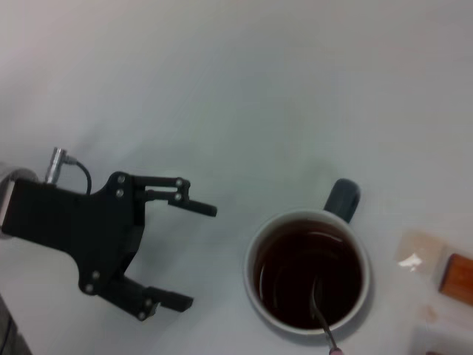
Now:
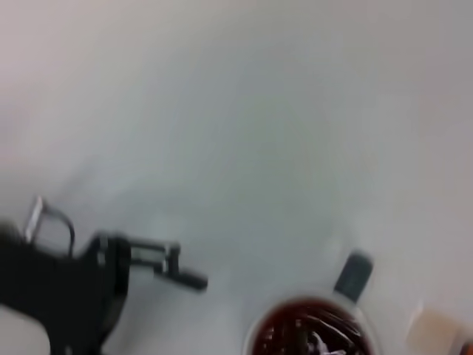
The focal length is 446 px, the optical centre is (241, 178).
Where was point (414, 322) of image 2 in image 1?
[403, 240]
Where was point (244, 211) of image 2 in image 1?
[244, 158]
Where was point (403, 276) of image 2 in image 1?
[392, 202]
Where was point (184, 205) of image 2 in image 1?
[187, 156]
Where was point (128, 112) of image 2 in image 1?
[129, 76]
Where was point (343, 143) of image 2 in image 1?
[331, 88]
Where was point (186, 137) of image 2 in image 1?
[185, 94]
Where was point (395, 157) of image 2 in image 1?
[380, 98]
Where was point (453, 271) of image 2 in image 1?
[436, 194]
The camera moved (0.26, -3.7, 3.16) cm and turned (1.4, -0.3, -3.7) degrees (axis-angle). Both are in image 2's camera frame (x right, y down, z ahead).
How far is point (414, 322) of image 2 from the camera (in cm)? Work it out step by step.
Same point in image 1: (403, 240)
Lens distortion: small
With the camera's turn undone = (403, 240) rotated by (-1.4, 0.3, 3.7) degrees = (402, 262)
Disparity in y = 262 - 322 = -60 px
Pixels from centre = 262 - 178 = 84 px
Depth = (focal length * move down - pixels from centre * move ahead) / disparity = (446 * (-3.7) - 84 * 3.16) / (-60) = (-1650.2 - 265.44) / (-60) = -1915.64 / (-60) = 31.9 cm
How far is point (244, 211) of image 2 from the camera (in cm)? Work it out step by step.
Same point in image 1: (244, 158)
Lens distortion: small
With the camera's turn undone = (244, 158) rotated by (-1.4, 0.3, 3.7) degrees = (247, 169)
Disparity in y = 169 - 211 = -42 px
Pixels from centre = 169 - 178 = -9 px
Depth = (focal length * move down - pixels from centre * move ahead) / disparity = (446 * (-3.7) - (-9) * 3.16) / (-42) = (-1650.2 - (-28.44)) / (-42) = -1621.76 / (-42) = 38.6 cm
